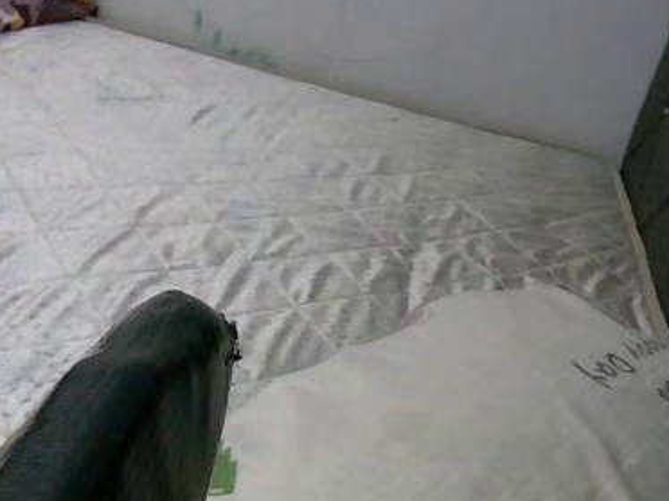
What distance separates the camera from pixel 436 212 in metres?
1.038

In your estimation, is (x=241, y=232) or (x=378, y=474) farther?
(x=241, y=232)

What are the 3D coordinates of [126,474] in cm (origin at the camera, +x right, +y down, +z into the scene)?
(-1.8, 2.0, 6.7)

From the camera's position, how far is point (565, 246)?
101.6 cm

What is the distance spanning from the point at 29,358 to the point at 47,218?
24.3cm

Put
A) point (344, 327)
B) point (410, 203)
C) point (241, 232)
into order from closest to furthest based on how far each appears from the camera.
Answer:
1. point (344, 327)
2. point (241, 232)
3. point (410, 203)

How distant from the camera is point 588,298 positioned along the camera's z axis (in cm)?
90.5

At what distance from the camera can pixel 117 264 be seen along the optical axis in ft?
2.610

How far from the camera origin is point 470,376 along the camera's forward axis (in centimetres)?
45.6

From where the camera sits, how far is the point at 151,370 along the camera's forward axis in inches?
3.03

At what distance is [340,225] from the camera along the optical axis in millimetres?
957

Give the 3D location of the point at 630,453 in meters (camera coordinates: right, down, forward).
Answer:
(0.177, 0.121, 0.416)

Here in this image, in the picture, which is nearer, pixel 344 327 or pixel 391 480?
pixel 391 480

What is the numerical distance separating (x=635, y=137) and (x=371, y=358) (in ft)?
3.161

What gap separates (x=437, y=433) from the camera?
0.400 metres

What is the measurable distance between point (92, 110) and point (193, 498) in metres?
1.114

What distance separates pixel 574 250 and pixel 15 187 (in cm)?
71.3

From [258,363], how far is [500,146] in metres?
0.772

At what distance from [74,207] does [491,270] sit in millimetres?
501

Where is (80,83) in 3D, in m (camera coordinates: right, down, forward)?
(-0.387, -0.255, 1.210)

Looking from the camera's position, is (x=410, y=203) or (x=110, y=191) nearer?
(x=110, y=191)

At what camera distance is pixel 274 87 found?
1366mm

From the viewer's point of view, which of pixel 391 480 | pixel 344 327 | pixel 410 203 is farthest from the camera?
pixel 410 203
